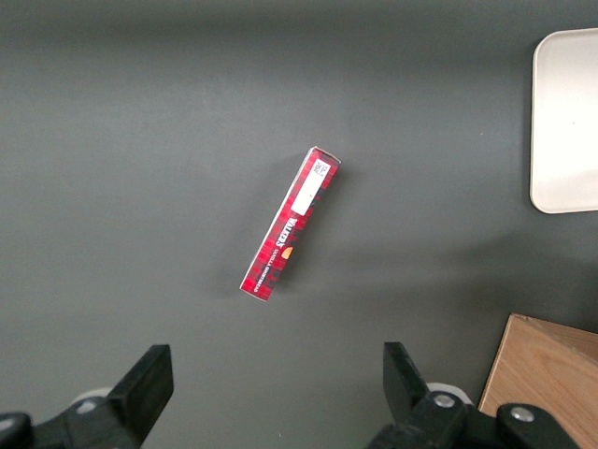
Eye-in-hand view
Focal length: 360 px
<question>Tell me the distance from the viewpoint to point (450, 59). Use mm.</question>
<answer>roughly 520mm</answer>
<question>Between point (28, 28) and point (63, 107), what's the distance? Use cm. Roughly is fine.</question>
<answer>roughly 11cm</answer>
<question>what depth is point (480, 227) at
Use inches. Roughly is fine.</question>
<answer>roughly 22in</answer>
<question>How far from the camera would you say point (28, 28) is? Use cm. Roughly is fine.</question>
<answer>roughly 51cm</answer>
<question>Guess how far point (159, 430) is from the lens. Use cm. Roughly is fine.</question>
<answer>roughly 63cm</answer>
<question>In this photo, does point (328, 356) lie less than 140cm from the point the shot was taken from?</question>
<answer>yes</answer>
